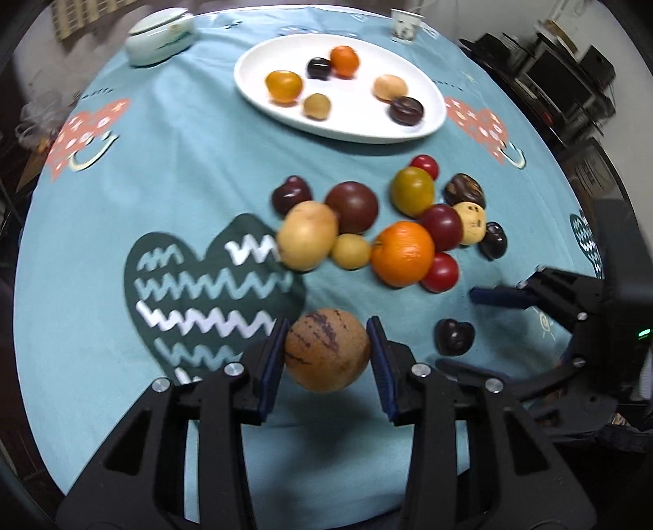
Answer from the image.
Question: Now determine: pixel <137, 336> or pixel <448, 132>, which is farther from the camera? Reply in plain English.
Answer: That would be pixel <448, 132>.

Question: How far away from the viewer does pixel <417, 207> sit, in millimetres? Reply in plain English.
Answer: It's roughly 191 mm from the lens.

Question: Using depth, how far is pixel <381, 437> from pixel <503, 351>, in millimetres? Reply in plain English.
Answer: Somewhere around 137 mm.

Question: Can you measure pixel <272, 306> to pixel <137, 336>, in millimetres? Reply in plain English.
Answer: Roughly 105 mm in a straight line.

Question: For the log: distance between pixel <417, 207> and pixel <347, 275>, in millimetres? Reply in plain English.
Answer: ~80 mm

